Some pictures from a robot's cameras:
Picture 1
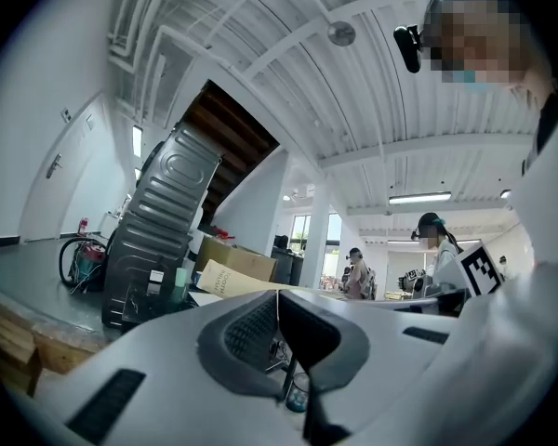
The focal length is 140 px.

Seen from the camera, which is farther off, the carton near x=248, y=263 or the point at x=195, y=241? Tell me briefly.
the point at x=195, y=241
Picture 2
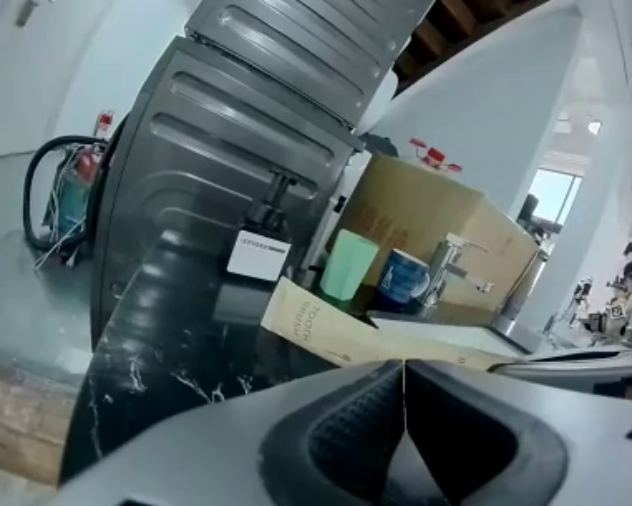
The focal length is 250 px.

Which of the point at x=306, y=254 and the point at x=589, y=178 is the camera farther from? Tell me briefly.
The point at x=589, y=178, by depth.
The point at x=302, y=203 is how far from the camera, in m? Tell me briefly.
0.64 meters.
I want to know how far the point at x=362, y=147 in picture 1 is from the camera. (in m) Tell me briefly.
1.74 meters, roughly.
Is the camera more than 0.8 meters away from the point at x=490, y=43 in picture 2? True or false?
True.
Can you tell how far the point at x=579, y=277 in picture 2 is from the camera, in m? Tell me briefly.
It's 1.05 meters away.
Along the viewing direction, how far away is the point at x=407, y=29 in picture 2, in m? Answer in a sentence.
The camera is 0.50 meters from the point at x=407, y=29 in picture 2.
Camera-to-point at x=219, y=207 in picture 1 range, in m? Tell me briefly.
It's roughly 2.55 meters from the lens.
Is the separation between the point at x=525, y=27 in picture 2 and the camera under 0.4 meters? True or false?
False.
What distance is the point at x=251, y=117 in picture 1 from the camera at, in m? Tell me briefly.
Somewhere near 1.62 meters.
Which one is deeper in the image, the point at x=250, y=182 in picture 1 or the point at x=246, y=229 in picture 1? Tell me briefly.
The point at x=250, y=182 in picture 1, by depth.
